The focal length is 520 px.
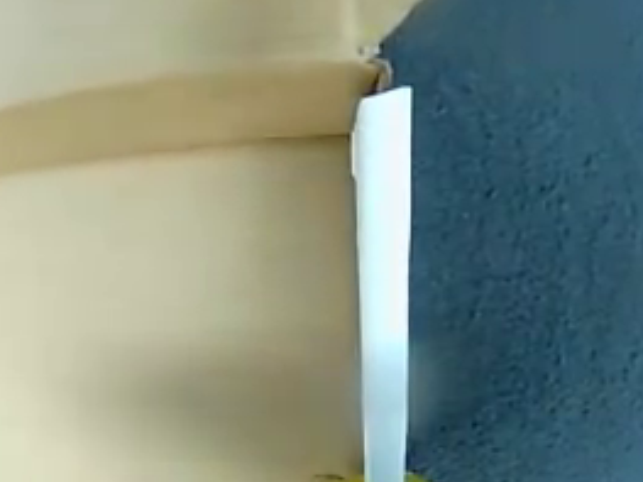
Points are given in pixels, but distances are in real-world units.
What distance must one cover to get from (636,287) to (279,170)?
0.079 metres

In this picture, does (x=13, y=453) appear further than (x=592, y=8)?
Yes

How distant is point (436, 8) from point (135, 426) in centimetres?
10.7

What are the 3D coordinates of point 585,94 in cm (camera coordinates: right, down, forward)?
(5.2, -3.1, 9.1)

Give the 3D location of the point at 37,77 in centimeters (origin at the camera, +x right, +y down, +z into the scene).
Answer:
(-6.0, -3.5, 9.3)

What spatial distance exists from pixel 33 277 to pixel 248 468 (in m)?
0.064

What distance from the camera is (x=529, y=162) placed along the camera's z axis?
0.306ft

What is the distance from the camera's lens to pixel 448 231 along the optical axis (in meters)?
0.096

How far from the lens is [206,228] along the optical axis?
103mm

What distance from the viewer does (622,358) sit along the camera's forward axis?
0.097 metres

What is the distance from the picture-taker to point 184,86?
0.309ft

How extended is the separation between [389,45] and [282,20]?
21 mm

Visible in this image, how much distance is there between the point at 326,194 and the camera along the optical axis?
0.101m

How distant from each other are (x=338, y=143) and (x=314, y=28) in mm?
23

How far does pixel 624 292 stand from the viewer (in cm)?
9.5

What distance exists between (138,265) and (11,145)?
0.139 feet

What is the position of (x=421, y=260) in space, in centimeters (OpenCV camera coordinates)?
(1.9, 0.4, 9.7)

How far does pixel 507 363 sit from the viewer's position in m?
0.099

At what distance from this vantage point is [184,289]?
0.339 feet
